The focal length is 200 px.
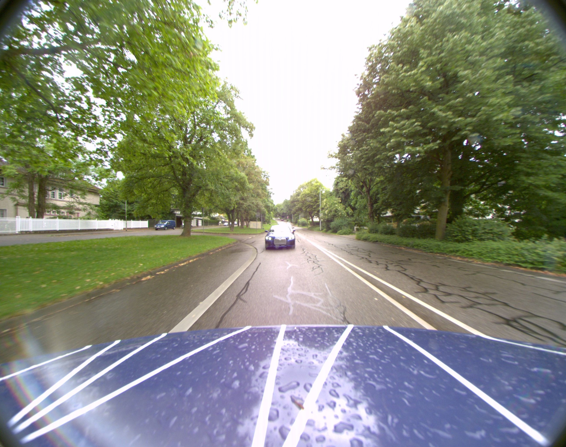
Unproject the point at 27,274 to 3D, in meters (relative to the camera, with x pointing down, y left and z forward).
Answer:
(1.39, 7.33, 5.67)

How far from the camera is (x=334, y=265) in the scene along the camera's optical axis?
766 cm

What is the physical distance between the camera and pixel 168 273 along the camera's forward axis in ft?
24.2

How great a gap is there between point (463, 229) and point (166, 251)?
15.1 meters

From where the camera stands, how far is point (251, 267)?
7868 millimetres

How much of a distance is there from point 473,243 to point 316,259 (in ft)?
24.6

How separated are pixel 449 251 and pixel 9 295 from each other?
14841mm

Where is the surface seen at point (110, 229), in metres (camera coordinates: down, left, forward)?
(0.55, 24.92, 28.57)

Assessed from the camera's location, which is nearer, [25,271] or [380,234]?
[25,271]

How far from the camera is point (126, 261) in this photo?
7.96 metres

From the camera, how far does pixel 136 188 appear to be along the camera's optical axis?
15.5 metres

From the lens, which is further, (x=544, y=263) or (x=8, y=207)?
(x=8, y=207)

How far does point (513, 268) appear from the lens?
7108 millimetres

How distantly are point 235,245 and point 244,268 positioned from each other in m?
8.35

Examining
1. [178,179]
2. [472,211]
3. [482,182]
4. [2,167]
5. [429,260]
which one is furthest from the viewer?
[2,167]

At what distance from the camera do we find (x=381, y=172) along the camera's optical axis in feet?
30.6

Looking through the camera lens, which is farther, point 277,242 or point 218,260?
point 277,242

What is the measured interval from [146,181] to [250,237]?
11.4m

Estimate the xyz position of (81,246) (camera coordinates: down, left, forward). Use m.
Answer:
(1.09, 10.75, 10.56)

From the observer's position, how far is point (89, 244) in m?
11.1

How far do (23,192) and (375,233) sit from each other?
3718 centimetres

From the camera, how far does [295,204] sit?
170ft

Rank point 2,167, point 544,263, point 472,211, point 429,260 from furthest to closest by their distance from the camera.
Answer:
point 2,167, point 472,211, point 429,260, point 544,263
